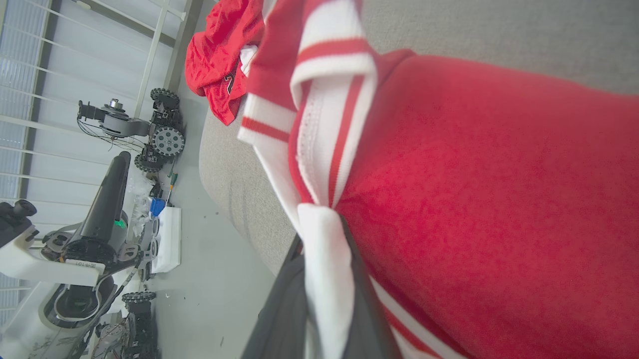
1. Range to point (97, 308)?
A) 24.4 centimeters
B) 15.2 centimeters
A
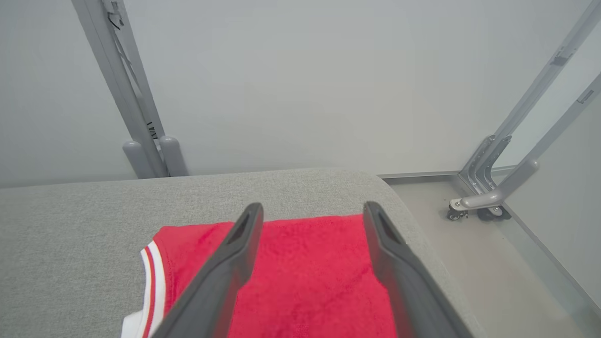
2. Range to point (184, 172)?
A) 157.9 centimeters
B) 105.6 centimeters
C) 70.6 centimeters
C
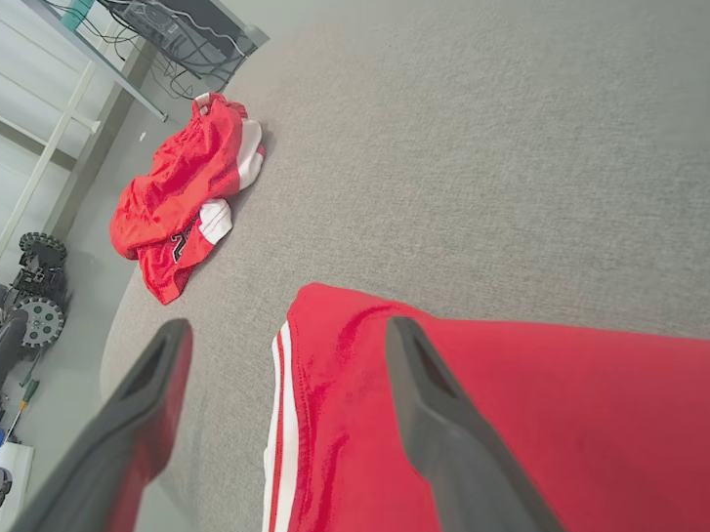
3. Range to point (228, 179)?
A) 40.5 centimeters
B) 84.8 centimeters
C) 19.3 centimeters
A
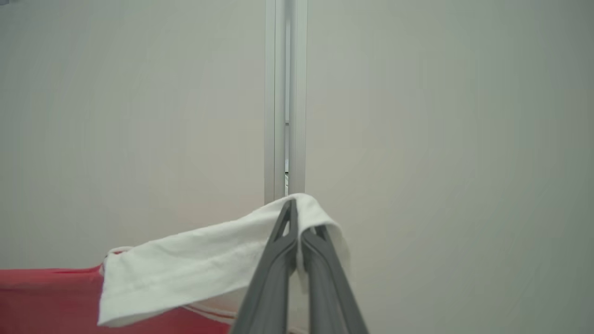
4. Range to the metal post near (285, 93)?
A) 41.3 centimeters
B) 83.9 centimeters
A
